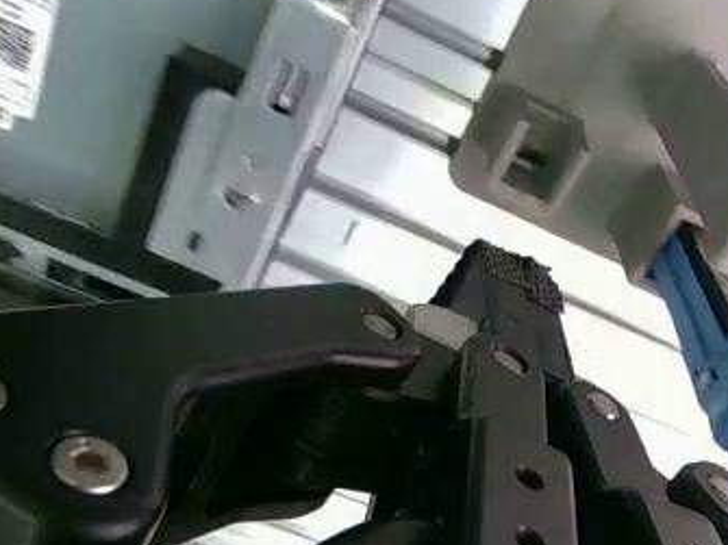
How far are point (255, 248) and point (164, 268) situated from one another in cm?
2.6

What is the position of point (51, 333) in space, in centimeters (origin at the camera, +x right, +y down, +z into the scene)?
(-3.1, 0.6, 9.0)

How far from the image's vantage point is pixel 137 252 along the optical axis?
216 mm

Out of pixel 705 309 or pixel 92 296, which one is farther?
pixel 705 309

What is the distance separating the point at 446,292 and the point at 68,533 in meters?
0.11

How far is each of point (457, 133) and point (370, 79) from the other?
4.2cm

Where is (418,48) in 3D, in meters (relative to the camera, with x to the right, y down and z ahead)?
(0.022, -0.088, 0.349)

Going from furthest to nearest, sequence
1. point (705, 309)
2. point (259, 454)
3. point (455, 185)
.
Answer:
point (455, 185), point (705, 309), point (259, 454)

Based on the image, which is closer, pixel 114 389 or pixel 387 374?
pixel 114 389

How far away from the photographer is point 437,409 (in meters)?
0.11

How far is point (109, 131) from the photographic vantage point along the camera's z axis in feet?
0.69

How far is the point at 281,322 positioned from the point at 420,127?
0.27m

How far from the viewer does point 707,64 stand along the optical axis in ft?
1.06

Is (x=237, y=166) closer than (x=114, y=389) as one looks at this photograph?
No

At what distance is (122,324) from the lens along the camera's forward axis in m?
0.10

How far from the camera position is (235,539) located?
48.7cm

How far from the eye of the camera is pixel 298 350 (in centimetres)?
10.5

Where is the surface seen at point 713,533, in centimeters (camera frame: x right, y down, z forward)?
(4.3, 3.2, 9.9)

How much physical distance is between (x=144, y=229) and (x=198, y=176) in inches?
0.85

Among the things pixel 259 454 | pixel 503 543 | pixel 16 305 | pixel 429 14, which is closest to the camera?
pixel 503 543

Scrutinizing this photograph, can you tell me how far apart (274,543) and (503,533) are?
42.7cm

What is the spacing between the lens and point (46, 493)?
71mm

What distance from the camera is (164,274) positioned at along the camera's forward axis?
21.5cm
